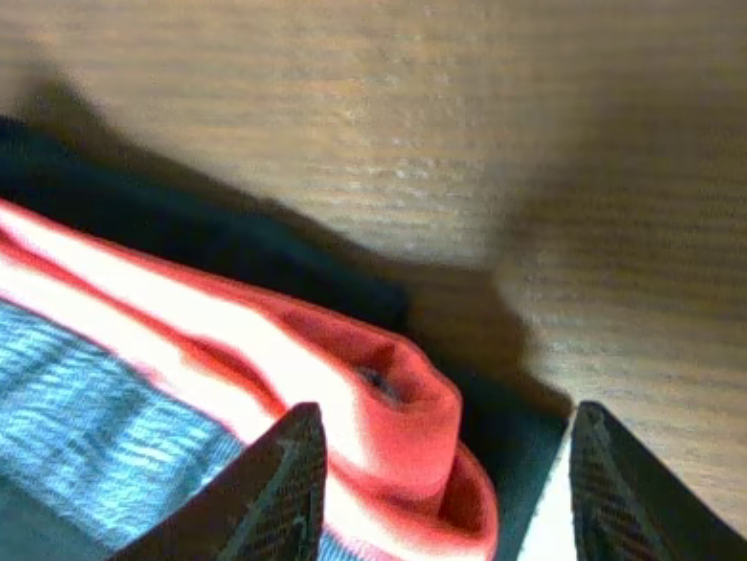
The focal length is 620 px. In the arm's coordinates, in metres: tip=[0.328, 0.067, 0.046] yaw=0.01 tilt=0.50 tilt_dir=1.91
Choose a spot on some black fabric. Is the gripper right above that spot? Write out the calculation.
Black fabric: at (14, 161)
Going straight down, the gripper lands at: (488, 377)
Offset right in the picture ≈ -0.131 m
Offset up in the picture ≈ 0.055 m
Picture right, in the arm's axes = (cos(yaw), sin(yaw)) = (cos(0.01), sin(0.01)) = (1.000, 0.010)
Picture up, in the arm's axes = (-sin(yaw), cos(yaw)) = (-0.010, 1.000)
Move = offset right × picture right + offset up × picture up = -0.131 × (1.000, 0.010) + 0.055 × (-0.010, 1.000) = (-0.132, 0.054) m
Target = tip + move = (0.328, 0.067) + (-0.132, 0.054) = (0.196, 0.121) m
Length of the move = √((-0.132)² + 0.054²) = 0.143 m
Lined up (within 0.02 m)? 0.143 ≥ 0.02, so no
